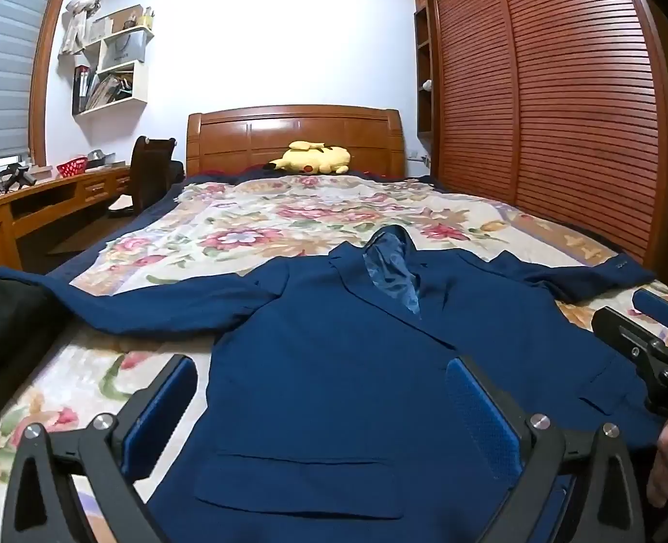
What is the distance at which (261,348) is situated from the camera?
0.292 meters

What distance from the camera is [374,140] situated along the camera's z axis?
1857mm

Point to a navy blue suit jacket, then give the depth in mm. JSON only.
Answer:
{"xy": [350, 361], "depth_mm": 275}

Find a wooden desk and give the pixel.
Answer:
(11, 212)

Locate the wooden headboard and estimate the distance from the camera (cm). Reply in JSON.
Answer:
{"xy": [294, 137], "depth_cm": 175.3}

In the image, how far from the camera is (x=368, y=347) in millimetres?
300

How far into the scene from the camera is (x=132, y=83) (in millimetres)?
1285

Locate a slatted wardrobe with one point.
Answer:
(553,95)

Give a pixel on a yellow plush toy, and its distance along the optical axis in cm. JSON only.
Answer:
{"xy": [313, 159], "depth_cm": 161.1}

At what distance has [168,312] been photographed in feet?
1.053

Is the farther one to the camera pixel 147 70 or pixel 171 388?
pixel 147 70

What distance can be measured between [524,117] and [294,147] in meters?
1.236

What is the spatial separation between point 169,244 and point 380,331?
1.954 ft

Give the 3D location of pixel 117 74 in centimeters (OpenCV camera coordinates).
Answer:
(-140.4, -130.3, 123.3)

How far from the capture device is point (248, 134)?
169.9cm

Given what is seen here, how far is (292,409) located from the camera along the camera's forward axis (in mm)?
220

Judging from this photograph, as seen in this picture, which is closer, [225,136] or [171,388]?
[171,388]

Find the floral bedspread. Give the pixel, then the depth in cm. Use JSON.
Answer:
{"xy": [248, 226], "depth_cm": 81.4}

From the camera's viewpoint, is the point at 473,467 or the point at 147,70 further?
the point at 147,70

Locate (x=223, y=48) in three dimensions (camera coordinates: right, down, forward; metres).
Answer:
(-0.735, -1.527, 1.501)

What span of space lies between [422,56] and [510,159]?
127.7 centimetres

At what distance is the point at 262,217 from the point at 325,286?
1.813 ft

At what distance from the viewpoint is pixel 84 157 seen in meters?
1.187
